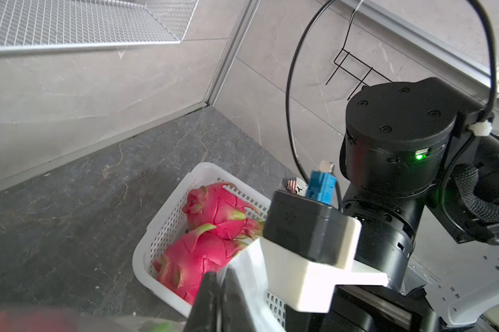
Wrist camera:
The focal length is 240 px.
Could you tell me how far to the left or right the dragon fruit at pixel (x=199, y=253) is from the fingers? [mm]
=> Left by 28 mm.
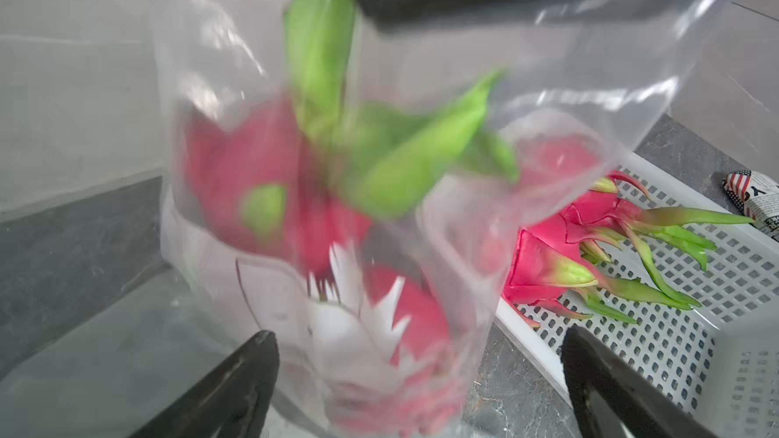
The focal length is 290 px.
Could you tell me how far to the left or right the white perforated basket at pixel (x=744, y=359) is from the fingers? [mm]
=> Right by 330 mm.
